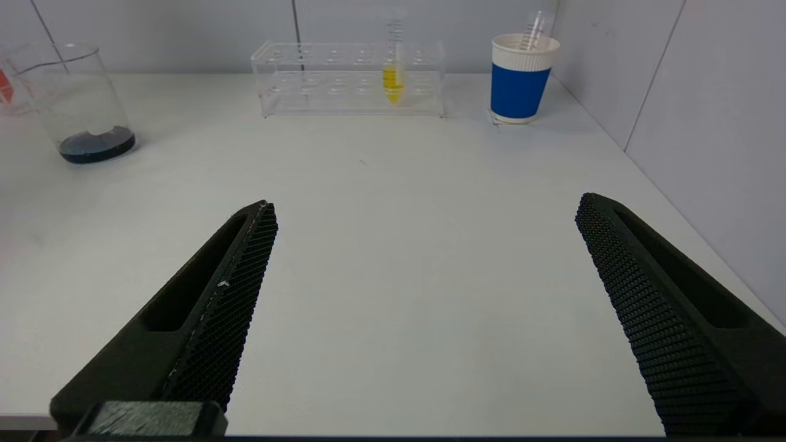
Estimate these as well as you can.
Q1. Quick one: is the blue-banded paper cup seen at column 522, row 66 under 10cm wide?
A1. Yes

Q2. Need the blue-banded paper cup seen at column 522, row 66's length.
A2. 8.8cm

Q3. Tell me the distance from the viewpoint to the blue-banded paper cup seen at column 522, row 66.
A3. 45.0cm

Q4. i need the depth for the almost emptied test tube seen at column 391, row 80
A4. 50.0cm

